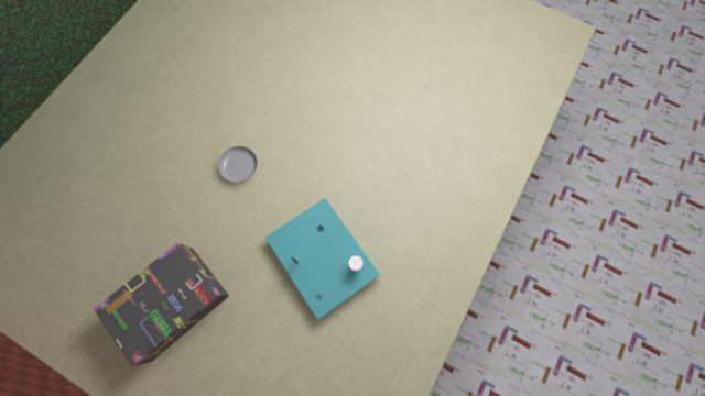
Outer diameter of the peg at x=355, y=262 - 21mm
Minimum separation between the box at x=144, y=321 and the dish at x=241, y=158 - 136mm
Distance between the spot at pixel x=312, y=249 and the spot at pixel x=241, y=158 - 230mm
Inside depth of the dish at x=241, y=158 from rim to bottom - 12mm
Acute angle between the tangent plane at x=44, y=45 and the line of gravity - 0 deg
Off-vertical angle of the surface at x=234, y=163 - 89 deg
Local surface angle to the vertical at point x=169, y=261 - 90 deg
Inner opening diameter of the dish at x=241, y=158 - 72mm
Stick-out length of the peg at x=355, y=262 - 32mm
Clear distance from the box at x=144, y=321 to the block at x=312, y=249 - 105mm
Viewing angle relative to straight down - 17 deg
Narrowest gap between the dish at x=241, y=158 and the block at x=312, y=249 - 115mm
